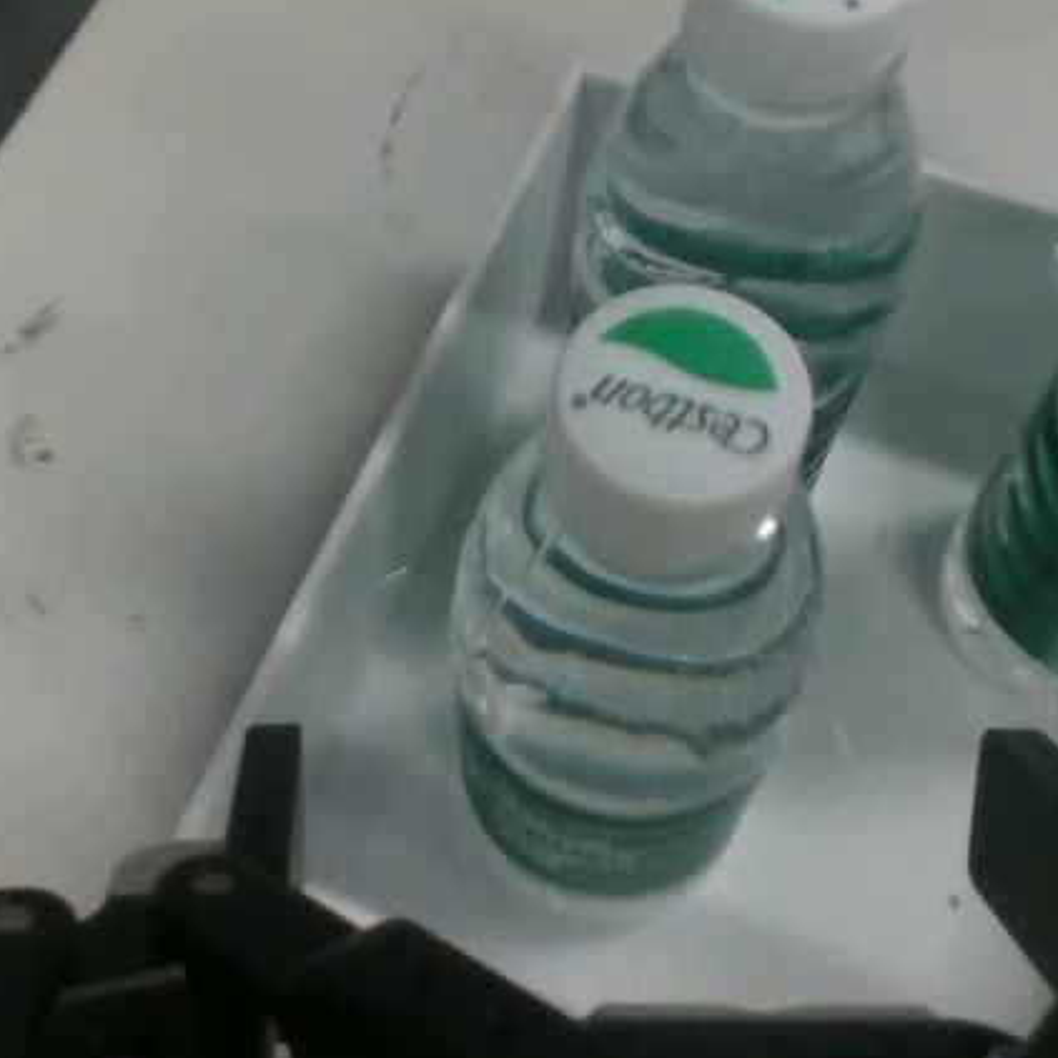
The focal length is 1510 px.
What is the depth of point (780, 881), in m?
0.34
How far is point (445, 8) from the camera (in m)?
0.45
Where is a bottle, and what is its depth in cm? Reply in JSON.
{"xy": [640, 562], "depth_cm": 19.4}
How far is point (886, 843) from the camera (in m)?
0.34
